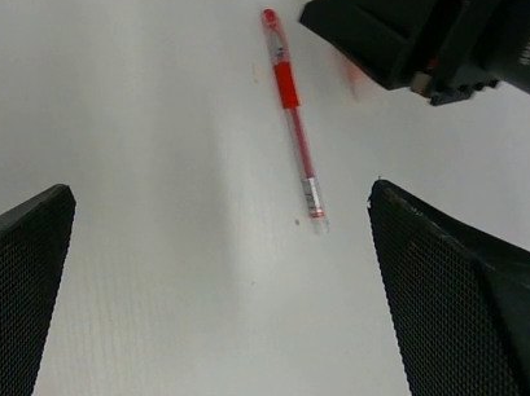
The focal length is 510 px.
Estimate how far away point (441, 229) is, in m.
0.10
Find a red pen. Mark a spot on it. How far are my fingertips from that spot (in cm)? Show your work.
Where the fingertips would meet: pixel (217, 194), depth ≈ 14.9 cm
Red pen: pixel (275, 36), depth ≈ 33.2 cm
Ahead = object depth − fingertip depth = 33.2 − 14.9 = 18.3 cm
Right of the fingertips ≈ 3.5 cm
Down from the fingertips ≈ -8.0 cm
Straight-line distance = √(ahead² + right² + down²) = √(18.3² + 3.5² + (-8.0)²) = 20.3 cm
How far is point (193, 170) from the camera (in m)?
0.29
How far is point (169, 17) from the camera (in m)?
0.30
